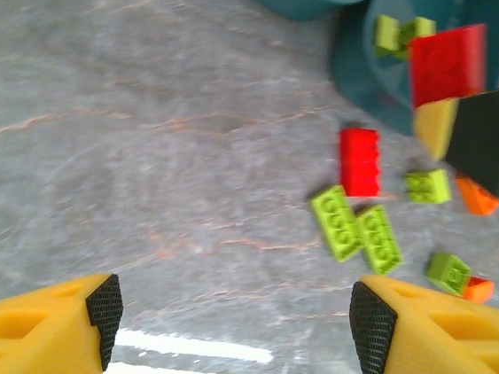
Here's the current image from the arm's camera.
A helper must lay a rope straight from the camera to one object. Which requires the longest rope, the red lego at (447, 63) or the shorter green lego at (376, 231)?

the shorter green lego

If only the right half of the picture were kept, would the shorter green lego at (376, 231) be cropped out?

no

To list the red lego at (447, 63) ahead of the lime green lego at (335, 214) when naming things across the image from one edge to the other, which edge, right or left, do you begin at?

right

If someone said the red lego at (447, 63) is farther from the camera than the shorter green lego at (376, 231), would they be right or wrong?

wrong

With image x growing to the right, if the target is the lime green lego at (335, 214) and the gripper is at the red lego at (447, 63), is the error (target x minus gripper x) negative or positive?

negative

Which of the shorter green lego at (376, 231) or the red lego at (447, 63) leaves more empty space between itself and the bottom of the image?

the red lego

